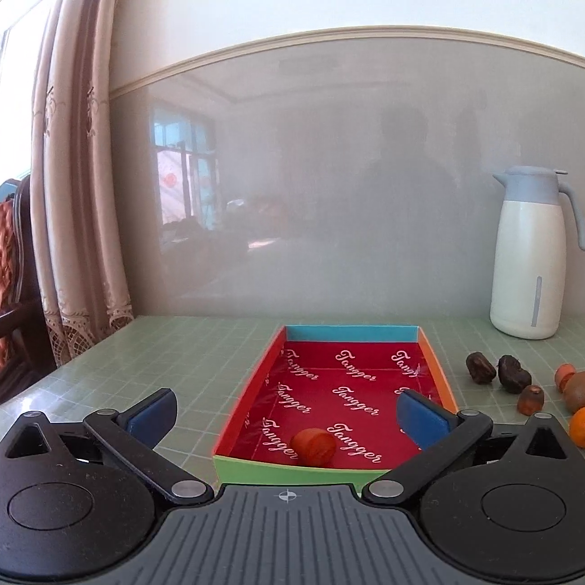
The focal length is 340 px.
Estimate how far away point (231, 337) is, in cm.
53.6
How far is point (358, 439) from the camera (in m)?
0.281
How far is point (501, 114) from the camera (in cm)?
43.7
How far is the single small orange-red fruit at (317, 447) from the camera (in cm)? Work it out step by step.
True span: about 3.7 cm
Edge pixels: (289, 446), (336, 449)
Span in pixels = sqrt((336 - 289)^2 + (449 - 446)^2) = 47 px
Depth = focal length * true span / span in pixels = 340 * 3.7 / 47 = 26.8 cm
